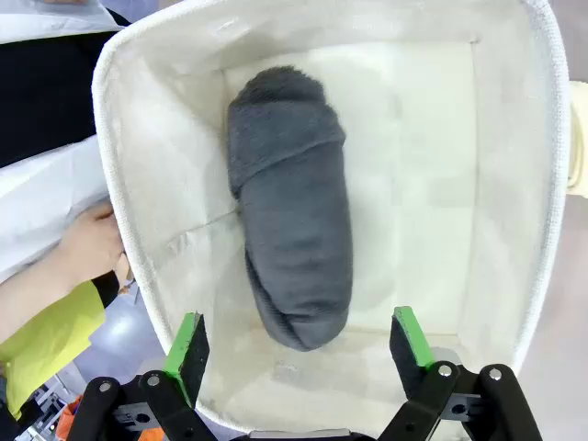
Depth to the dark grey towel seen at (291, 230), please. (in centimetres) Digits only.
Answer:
21.6
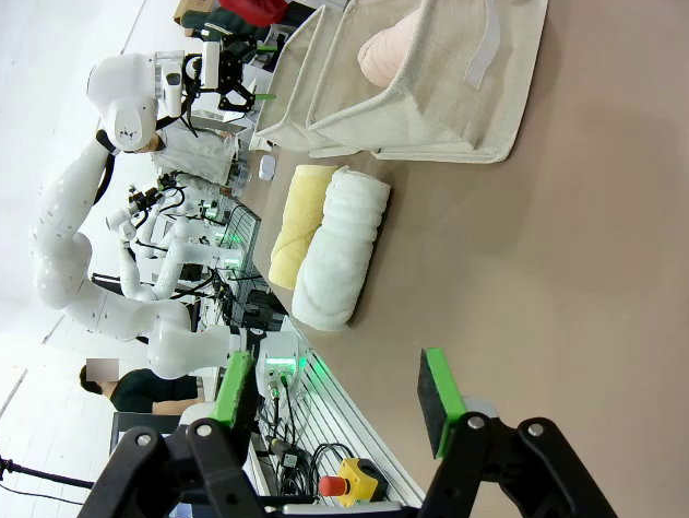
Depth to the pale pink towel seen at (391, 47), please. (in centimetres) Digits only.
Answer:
42.4
